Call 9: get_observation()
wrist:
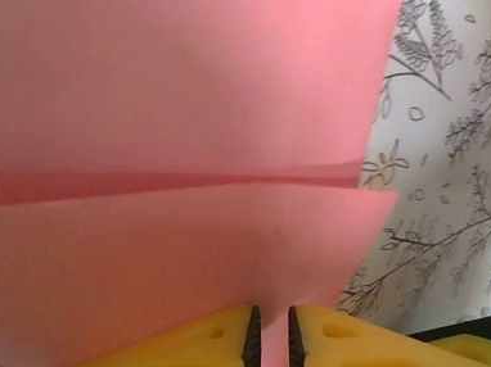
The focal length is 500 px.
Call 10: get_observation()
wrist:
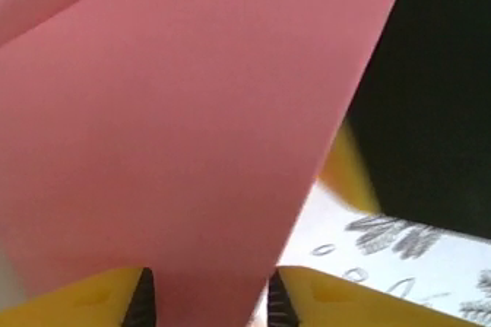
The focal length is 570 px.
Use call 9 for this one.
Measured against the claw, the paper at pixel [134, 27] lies left.
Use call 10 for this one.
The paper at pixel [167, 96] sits 0.033m from the gripper's fingertips.
